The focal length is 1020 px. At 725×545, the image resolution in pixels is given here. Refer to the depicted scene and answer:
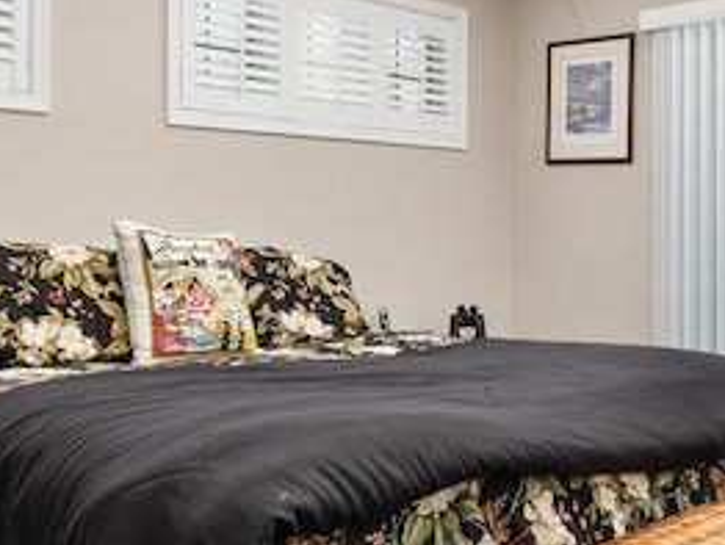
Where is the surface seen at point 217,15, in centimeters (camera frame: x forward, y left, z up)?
(397, 55, 99)

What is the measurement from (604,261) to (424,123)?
42.1 inches

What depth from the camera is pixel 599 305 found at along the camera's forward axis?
15.6 ft

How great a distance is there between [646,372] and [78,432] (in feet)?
4.52

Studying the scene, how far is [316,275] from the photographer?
3.71 metres

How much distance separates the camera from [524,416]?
2030mm

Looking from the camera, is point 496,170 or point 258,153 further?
point 496,170

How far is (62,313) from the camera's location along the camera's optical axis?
3061 millimetres

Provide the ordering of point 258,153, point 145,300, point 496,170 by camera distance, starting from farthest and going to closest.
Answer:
1. point 496,170
2. point 258,153
3. point 145,300

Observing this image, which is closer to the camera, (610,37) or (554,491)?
(554,491)

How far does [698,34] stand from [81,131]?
2.59 meters

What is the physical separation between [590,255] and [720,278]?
71 cm

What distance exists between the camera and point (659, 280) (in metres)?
4.46

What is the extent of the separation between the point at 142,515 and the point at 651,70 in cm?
364

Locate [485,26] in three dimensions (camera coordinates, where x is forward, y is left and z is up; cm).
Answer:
(499, -62, 122)

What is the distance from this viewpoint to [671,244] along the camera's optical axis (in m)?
4.43

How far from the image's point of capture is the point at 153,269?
3227 millimetres

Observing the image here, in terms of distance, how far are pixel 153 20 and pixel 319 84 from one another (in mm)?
787

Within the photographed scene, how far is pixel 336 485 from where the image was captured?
160 centimetres

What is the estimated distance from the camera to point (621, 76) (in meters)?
4.64

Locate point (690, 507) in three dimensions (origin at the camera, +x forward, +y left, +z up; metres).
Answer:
(2.31, -0.76, -0.54)

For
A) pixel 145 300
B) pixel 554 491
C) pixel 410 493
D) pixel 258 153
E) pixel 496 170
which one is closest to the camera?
pixel 410 493

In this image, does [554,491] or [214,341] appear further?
[214,341]
